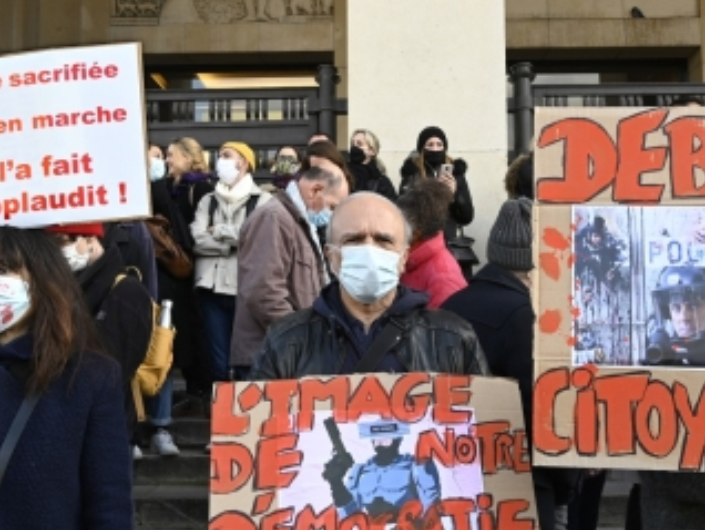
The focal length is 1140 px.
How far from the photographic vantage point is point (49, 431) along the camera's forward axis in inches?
120

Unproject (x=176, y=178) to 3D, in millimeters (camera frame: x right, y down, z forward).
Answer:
(-1413, -694, 9206)

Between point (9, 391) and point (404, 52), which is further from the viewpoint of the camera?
point (404, 52)

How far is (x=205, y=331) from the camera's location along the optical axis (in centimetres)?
835

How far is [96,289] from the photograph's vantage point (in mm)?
4304

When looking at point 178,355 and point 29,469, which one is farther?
point 178,355

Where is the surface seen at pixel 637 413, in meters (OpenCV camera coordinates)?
(0.74, 0.39, 2.98)

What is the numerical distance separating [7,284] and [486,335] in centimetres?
176

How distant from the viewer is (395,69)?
1094cm

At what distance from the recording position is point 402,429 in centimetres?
331

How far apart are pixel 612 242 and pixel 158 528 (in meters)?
4.84

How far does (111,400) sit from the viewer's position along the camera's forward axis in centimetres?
317

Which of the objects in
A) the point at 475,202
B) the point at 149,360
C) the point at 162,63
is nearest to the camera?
the point at 149,360

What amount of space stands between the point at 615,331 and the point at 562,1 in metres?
16.7

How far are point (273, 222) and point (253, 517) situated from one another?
3.27 metres

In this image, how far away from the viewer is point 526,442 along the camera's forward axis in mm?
3451

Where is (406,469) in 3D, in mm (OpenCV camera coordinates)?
(156, 584, 3287)

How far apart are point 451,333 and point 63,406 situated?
1154mm

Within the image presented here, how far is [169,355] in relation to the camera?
6.21 metres

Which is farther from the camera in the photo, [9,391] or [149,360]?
[149,360]

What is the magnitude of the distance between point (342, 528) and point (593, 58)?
17.3 metres

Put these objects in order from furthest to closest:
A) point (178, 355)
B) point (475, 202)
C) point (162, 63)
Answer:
point (162, 63), point (475, 202), point (178, 355)

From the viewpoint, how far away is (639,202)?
3079 millimetres
